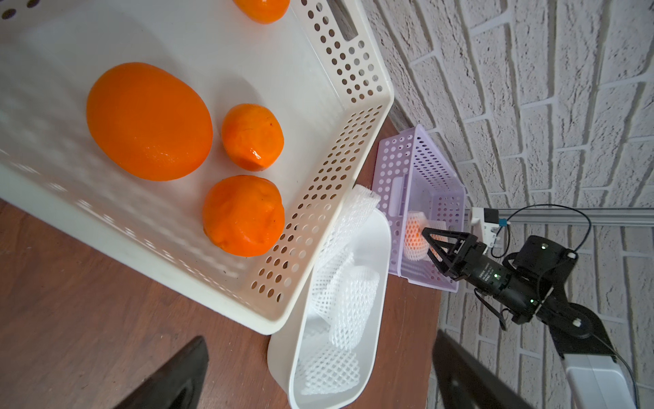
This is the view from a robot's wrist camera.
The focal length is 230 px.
Query: To start with the leftmost of the two items in the image, which should the arm pick up, the orange near (x=148, y=120) or the fruit near (x=253, y=137)?
Result: The orange.
Query: From the camera's view, can you rule out the fruit near (x=253, y=137) being to the right of the orange near (x=148, y=120)?
Result: No.
